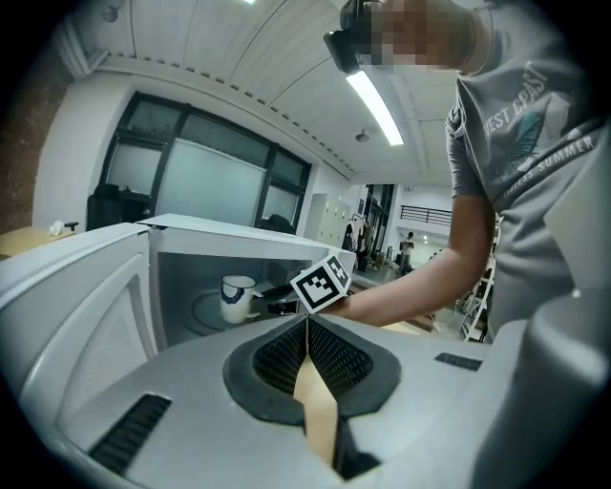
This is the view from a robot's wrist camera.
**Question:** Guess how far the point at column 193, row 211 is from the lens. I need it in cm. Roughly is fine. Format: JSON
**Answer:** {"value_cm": 197}

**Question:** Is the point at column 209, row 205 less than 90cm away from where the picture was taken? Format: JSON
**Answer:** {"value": false}

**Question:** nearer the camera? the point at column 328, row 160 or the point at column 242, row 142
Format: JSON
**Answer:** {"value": "point at column 242, row 142"}

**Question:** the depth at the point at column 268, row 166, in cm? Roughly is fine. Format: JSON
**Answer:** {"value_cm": 259}

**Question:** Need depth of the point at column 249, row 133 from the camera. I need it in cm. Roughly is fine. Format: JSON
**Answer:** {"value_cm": 219}

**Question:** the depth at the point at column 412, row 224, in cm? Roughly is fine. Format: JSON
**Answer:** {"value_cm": 494}

